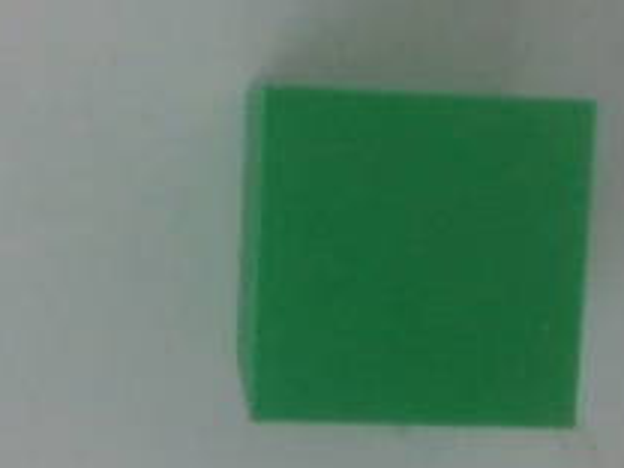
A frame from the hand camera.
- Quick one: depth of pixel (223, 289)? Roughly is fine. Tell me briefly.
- Estimated at 25 cm.
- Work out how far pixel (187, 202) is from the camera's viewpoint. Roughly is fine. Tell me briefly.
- Approximately 25 cm.
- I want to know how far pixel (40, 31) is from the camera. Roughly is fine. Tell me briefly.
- 25 cm, roughly.
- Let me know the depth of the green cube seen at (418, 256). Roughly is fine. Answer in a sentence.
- It's about 20 cm away.
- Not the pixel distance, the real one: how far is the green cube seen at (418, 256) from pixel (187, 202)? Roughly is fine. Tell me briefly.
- Around 6 cm, point to point.
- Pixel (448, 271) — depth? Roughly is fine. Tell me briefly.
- Somewhere near 20 cm.
